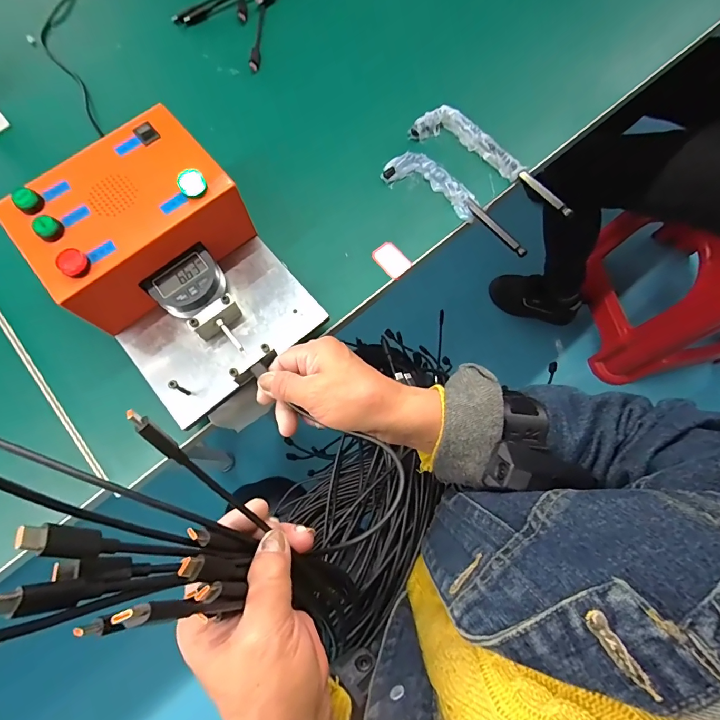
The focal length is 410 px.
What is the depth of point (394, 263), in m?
0.383
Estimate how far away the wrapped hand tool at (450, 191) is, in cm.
39.6
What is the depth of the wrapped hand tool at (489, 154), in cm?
40.7
